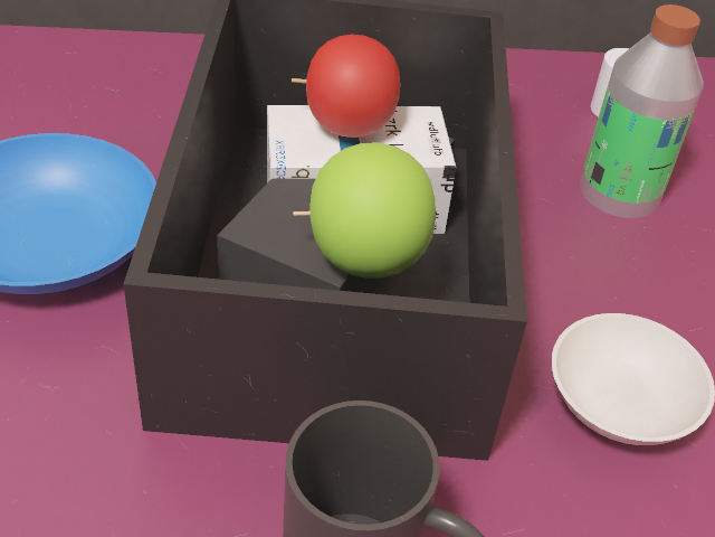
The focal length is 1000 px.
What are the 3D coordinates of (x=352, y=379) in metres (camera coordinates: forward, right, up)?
(0.536, -0.003, -0.060)

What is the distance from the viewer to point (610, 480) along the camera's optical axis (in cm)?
57.5

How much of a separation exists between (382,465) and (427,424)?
59mm

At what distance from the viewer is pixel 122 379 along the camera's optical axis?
1.983 ft

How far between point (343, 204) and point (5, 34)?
45.0 centimetres

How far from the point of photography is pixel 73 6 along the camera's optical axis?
1.060m

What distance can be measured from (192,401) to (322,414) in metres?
0.113

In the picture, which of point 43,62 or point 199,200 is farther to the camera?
point 43,62

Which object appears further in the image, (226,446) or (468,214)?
(468,214)

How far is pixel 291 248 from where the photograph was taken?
61.5 centimetres

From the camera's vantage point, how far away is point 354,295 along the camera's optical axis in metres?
0.500

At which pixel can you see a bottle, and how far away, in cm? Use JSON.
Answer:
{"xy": [645, 118], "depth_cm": 68.3}

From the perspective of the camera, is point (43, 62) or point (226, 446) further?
point (43, 62)

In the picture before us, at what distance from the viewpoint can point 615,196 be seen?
73.4cm

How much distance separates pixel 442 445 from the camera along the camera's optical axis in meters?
0.572

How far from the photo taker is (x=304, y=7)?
70.8 centimetres

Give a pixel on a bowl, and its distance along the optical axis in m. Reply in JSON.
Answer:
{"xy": [38, 213], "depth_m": 0.697}

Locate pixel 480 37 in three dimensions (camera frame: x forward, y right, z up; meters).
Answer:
(0.715, 0.089, 0.166)

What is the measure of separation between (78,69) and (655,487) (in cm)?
55.5
